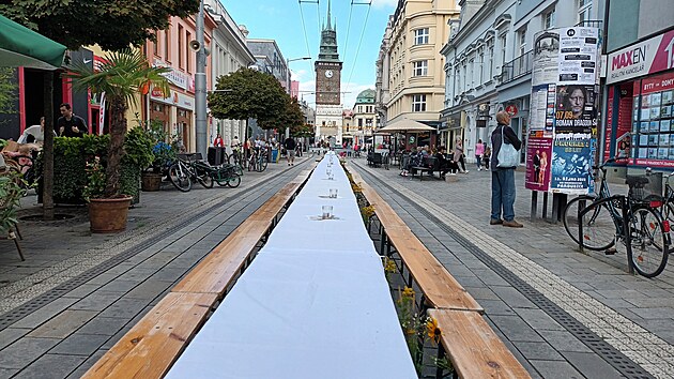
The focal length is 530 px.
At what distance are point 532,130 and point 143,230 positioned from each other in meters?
6.16

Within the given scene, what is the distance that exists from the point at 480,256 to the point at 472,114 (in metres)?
30.9

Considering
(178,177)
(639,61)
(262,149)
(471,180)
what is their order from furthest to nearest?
(262,149) → (471,180) → (639,61) → (178,177)

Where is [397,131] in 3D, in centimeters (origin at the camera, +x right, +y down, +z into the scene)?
(295, -285, 2603)

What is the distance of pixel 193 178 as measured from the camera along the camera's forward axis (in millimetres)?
13773

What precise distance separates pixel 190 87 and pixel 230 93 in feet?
21.6

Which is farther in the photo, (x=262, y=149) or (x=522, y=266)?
(x=262, y=149)

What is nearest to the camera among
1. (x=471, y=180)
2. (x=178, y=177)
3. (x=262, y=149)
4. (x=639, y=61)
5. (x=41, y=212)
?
(x=41, y=212)

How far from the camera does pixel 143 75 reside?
701 cm

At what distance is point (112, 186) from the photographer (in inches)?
281

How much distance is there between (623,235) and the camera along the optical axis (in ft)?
19.0

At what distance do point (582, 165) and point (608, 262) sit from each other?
7.94ft

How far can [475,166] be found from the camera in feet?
105

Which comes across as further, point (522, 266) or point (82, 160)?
point (82, 160)

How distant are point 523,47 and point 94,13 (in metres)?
22.8

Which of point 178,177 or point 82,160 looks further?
point 178,177

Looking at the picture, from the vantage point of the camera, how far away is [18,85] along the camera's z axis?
42.8ft

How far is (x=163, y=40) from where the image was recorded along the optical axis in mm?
23016

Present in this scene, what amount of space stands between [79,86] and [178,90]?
19677mm

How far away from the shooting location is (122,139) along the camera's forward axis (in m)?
7.21

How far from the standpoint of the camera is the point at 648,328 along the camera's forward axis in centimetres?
408

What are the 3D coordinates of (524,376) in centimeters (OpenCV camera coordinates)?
(75, 75, 214)

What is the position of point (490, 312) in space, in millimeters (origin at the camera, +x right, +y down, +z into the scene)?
(1246, 994, 4328)
